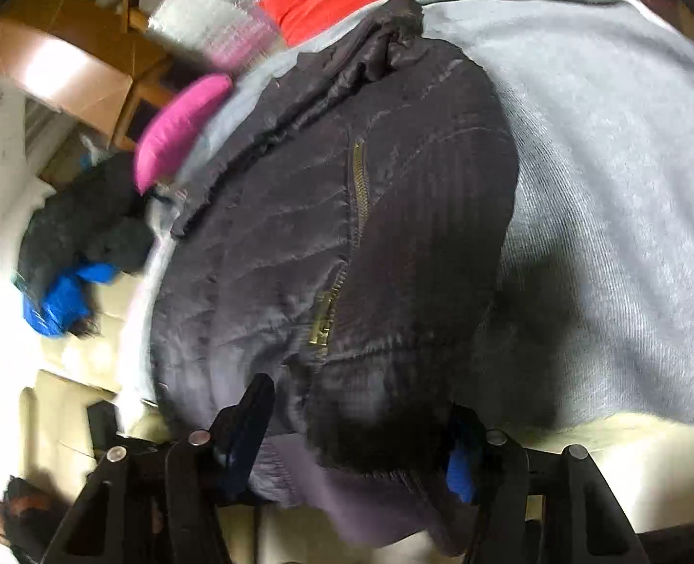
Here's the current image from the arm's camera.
Depth reading at the surface at (512, 85)?
A: 70 centimetres
B: 24 centimetres
C: 14 centimetres
D: 41 centimetres
Answer: C
For the log: distance between the surface at (124, 137) and the surface at (279, 152)?
A: 128 centimetres
B: 62 centimetres
Answer: A
Tell me if the surface at (394, 438) is beyond 10 centimetres from the camera.
A: Yes
B: No
Answer: B
Hey, which is nearer the camera, the surface at (279, 152) or the surface at (401, 340)?
A: the surface at (401, 340)
B: the surface at (279, 152)
Answer: A
